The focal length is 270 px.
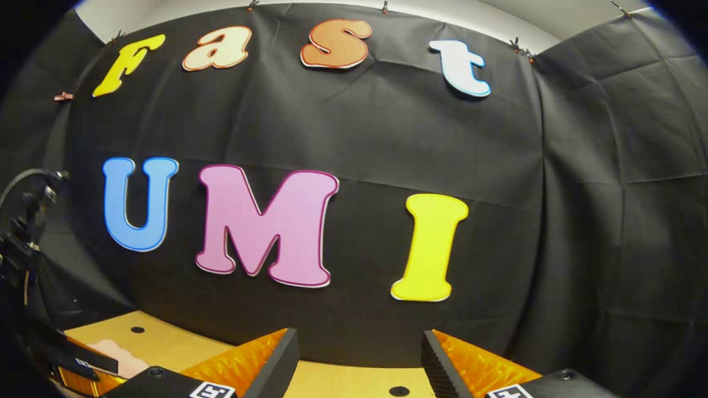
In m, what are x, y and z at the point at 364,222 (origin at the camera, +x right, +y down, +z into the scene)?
(0.024, 0.063, 0.595)

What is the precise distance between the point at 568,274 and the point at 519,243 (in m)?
0.191

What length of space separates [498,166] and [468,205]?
162 millimetres

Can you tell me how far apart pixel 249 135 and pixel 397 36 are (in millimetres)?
558

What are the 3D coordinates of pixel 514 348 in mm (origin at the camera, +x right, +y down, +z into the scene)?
(510, 530, 574)

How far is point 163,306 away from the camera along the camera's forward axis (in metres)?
0.609

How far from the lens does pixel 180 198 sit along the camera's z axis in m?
0.576

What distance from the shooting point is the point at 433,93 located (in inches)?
24.88

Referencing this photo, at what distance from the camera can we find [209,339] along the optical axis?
0.653 metres

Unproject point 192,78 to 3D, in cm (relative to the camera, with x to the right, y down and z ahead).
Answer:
(-48.9, -42.5, 59.3)

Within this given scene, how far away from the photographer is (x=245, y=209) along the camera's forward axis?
586 millimetres

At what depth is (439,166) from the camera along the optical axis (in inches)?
24.13

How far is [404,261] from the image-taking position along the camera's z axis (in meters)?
0.595

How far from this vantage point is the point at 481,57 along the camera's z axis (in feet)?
2.214

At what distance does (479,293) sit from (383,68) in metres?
0.745

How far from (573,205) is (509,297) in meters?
0.356

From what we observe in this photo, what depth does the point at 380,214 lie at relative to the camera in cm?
59.8

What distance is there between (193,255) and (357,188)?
18.78 inches

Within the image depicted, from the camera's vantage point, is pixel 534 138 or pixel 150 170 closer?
pixel 150 170
